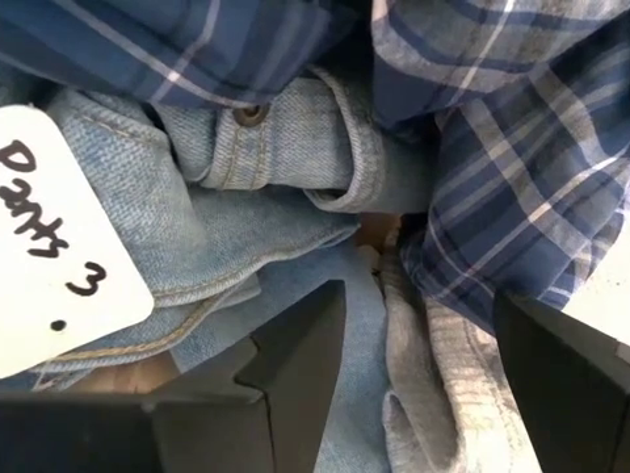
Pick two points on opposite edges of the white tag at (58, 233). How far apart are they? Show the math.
Physical size ≈ 4.9 cm
Edge pixels: (58, 126), (58, 354)
Apparent size = 354 - 126 = 228 px
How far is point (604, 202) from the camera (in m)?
0.096
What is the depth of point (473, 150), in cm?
10.6
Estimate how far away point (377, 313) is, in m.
0.183
